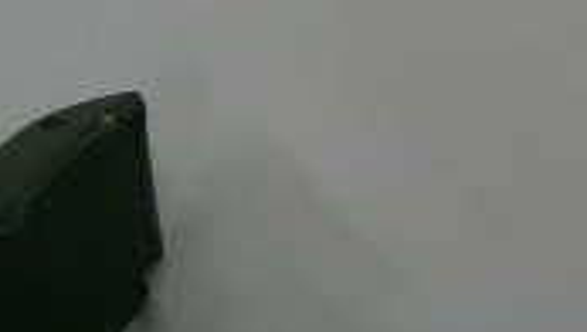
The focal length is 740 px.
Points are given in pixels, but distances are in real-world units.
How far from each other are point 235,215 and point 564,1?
0.057 metres

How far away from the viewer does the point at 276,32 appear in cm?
11.2

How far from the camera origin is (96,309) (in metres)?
0.081

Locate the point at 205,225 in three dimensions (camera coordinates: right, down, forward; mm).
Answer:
(-11, 8, 104)

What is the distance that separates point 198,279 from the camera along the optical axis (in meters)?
0.101

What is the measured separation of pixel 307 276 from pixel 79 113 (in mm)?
35

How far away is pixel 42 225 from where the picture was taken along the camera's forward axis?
7.2cm

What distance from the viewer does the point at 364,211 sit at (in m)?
0.100

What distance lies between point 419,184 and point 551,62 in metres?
0.027

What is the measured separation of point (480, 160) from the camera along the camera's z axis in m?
0.099

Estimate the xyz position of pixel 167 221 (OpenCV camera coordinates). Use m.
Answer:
(-0.016, 0.007, 0.105)

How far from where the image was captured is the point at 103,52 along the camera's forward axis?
116 millimetres

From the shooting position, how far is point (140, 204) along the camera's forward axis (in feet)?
0.287

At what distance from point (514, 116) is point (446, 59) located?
0.013 metres

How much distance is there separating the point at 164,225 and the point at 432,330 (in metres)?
0.038

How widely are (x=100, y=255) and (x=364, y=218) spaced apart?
3.4 centimetres

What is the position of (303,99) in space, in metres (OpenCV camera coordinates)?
(0.002, -0.010, 0.107)

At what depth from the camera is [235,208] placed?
0.104 meters
